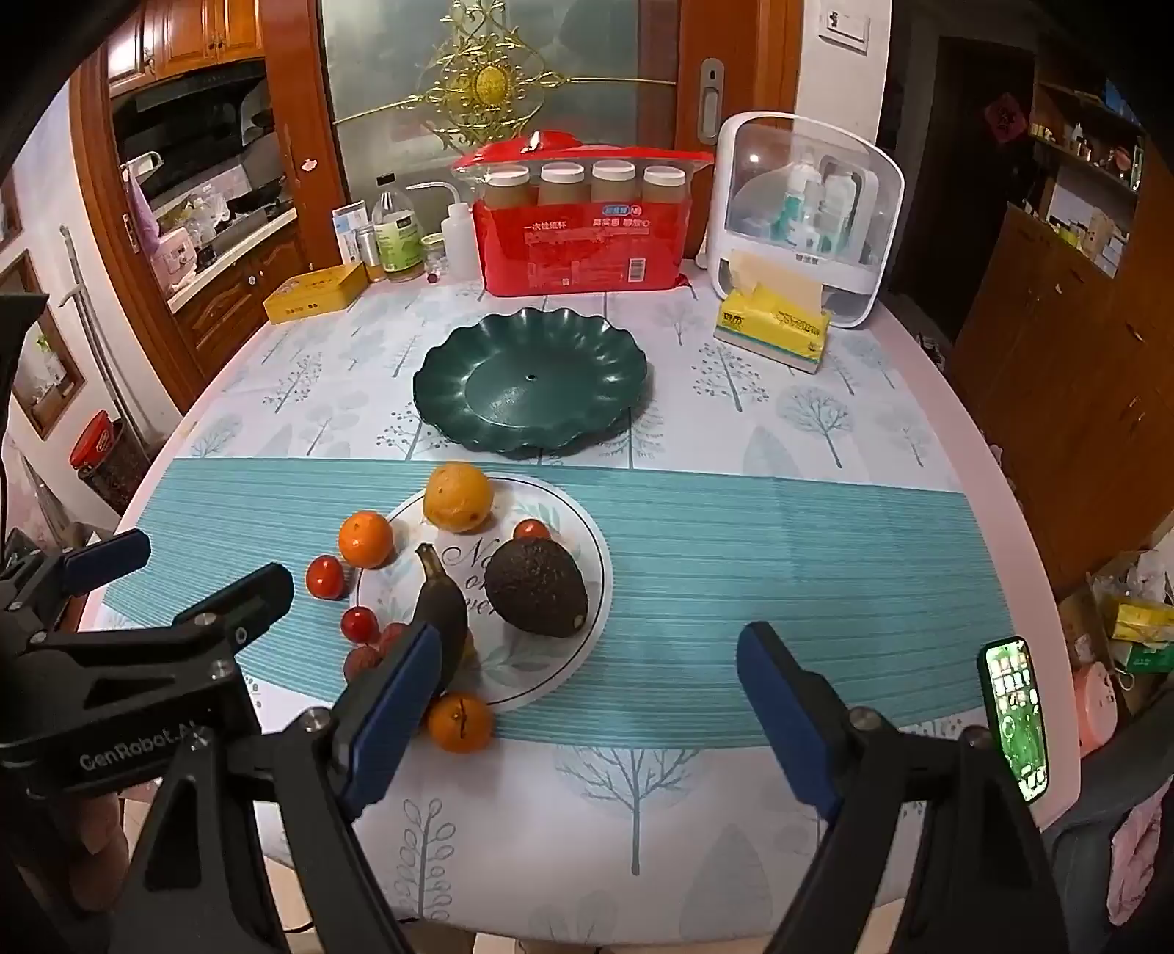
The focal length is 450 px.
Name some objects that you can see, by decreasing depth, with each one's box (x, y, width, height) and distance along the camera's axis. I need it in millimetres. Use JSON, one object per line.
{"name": "yellow cardboard box", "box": [263, 263, 105, 61], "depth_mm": 587}
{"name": "white pump bottle", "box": [408, 181, 75, 100], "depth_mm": 579}
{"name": "red paper cup package", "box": [454, 132, 258, 164], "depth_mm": 480}
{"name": "yellow tissue pack", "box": [715, 283, 115, 91], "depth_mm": 471}
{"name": "green scalloped plate", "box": [413, 308, 234, 144], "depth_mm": 463}
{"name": "red cherry tomato", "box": [513, 518, 38, 21], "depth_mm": 327}
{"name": "orange fruit", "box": [423, 462, 70, 71], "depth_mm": 324}
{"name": "orange fruit", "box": [338, 511, 56, 58], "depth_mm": 310}
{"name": "red cherry tomato", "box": [305, 555, 41, 45], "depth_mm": 297}
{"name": "white round plate", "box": [352, 473, 261, 239], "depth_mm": 285}
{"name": "red cherry tomato", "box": [340, 606, 39, 38], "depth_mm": 279}
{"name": "brown avocado", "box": [485, 538, 103, 100], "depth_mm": 268}
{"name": "red cherry tomato", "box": [377, 622, 32, 35], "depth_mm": 268}
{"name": "red cherry tomato", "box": [343, 645, 39, 38], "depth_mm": 256}
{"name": "orange fruit", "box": [426, 692, 67, 62], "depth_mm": 229}

